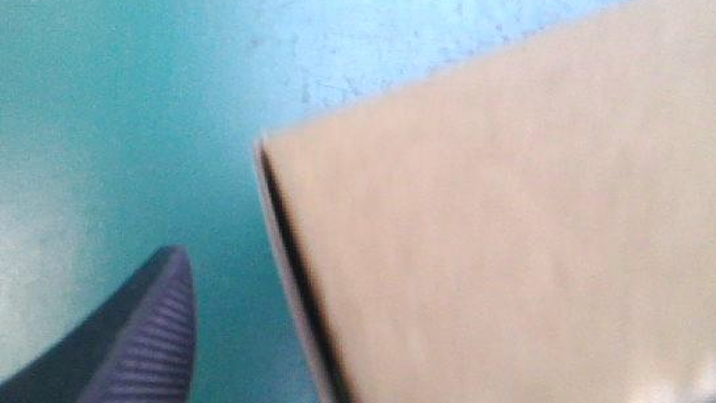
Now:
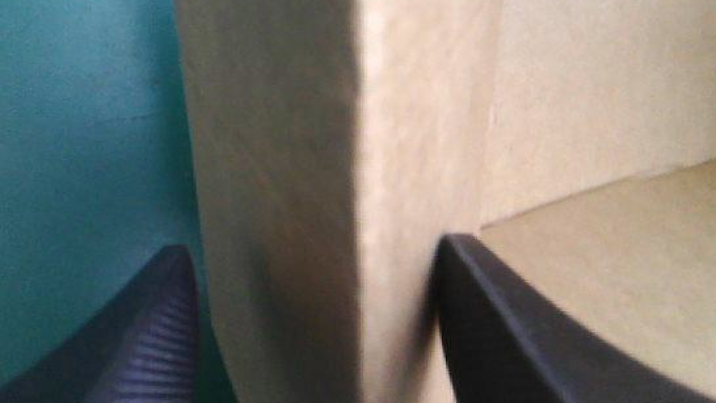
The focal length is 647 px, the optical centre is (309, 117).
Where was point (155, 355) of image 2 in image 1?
on the gripper
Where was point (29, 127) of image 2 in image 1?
[222, 249]
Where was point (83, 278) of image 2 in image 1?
[269, 400]
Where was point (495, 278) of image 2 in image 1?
on the gripper
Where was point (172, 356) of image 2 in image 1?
on the gripper
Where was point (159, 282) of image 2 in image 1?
on the gripper
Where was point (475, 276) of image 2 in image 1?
on the gripper
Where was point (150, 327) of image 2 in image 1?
on the gripper
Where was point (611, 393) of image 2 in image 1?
on the gripper
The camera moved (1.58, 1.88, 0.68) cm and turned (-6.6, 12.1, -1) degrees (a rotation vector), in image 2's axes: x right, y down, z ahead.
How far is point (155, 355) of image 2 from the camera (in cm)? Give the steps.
Same point in image 1: it moves with the camera, so can't triangulate
Depth ≈ 9.2 cm
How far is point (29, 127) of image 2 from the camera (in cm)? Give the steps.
Same point in image 1: (222, 249)
Lens distortion: small
Without the rotation = (222, 249) rotated by (6.6, -12.1, 1) degrees = (77, 175)
Shift in x = 77 - 29 = 48 px
Pixels from centre = 77 - 309 = -232 px
Depth = (focal length * move right - pixels from centre * move ahead) / shift = (647 * 1.58 - (-232) * 0.68) / 48 = (1022.26 - (-157.76)) / 48 = 1180.02 / 48 = 24.6 cm
